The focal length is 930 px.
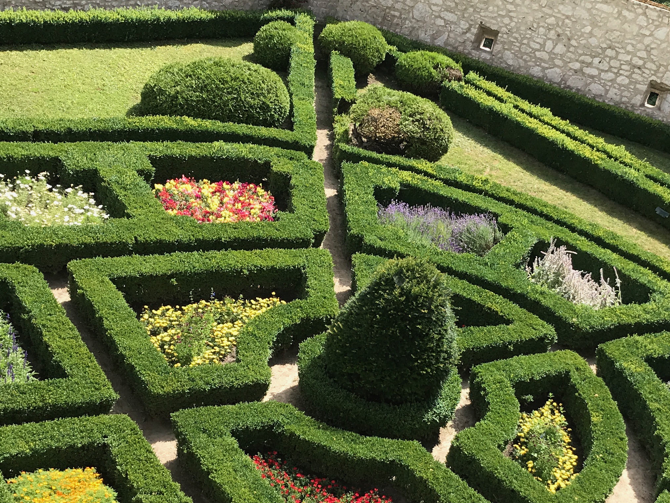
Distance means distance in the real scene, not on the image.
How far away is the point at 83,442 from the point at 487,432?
359 cm

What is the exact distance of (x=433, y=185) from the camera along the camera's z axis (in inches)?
505

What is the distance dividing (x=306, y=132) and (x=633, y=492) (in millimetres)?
7118

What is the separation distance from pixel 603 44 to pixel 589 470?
10.8 metres

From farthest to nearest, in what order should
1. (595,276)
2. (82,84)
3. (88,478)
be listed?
1. (82,84)
2. (595,276)
3. (88,478)

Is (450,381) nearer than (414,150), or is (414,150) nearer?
(450,381)

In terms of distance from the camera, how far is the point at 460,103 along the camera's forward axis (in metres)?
16.2

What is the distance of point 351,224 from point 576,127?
6726 mm

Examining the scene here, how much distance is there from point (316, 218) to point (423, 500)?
454cm

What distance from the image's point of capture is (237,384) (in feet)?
28.3

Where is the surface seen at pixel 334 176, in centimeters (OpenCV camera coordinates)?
(1, -106, 1338)

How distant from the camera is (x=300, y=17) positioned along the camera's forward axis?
17.2 metres

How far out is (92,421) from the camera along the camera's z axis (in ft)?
25.7

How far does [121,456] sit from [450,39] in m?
12.6

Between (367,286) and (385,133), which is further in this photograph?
(385,133)

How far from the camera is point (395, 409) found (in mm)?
8521

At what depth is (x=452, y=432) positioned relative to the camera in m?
9.04

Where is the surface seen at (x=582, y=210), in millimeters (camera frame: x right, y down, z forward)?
(3768, -621, 13973)

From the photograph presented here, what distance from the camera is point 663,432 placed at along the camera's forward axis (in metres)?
8.87

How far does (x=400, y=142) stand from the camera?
13.9 metres

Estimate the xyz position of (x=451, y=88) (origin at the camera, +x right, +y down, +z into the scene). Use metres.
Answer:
(2.03, -2.81, 16.24)

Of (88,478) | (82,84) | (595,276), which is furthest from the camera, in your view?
(82,84)

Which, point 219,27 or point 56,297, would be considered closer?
point 56,297
